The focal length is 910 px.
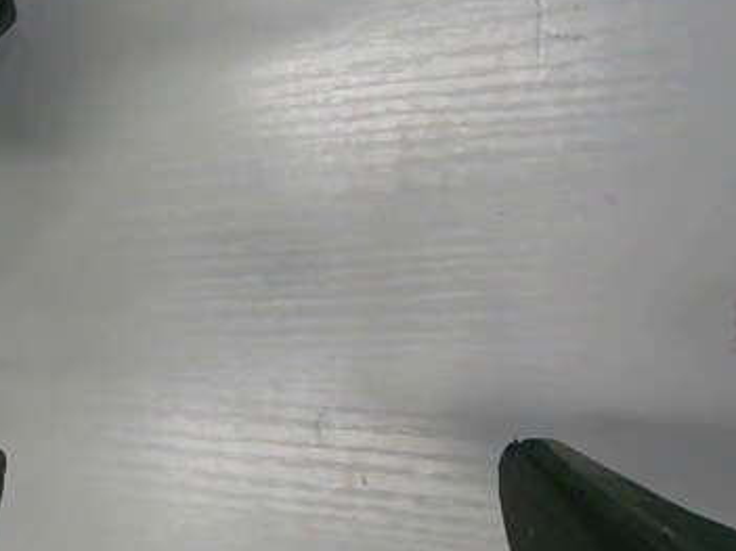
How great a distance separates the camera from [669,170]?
0.194 metres

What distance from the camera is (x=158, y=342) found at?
227 mm

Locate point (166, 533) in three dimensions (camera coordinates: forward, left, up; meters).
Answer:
(0.231, 0.053, -0.068)

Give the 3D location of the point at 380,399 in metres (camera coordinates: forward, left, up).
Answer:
(0.213, -0.003, -0.029)

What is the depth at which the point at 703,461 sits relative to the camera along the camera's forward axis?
0.196m

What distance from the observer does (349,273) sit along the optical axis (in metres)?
0.212

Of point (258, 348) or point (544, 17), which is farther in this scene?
point (258, 348)

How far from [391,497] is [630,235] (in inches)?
3.14

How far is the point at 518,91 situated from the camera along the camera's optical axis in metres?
0.200

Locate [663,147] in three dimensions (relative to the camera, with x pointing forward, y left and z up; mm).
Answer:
(194, -59, 26)

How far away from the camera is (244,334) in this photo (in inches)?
8.68

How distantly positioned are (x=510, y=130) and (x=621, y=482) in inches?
3.90

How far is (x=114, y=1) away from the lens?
0.222m

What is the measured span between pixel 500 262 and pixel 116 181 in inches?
3.83

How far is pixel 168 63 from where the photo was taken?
0.721 feet

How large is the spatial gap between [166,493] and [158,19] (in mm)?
120

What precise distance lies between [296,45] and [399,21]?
0.024 m

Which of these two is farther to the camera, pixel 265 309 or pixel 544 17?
pixel 265 309

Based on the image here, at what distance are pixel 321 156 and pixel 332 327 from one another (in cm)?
4.0

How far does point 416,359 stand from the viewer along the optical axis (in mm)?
210

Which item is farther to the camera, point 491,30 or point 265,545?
point 265,545
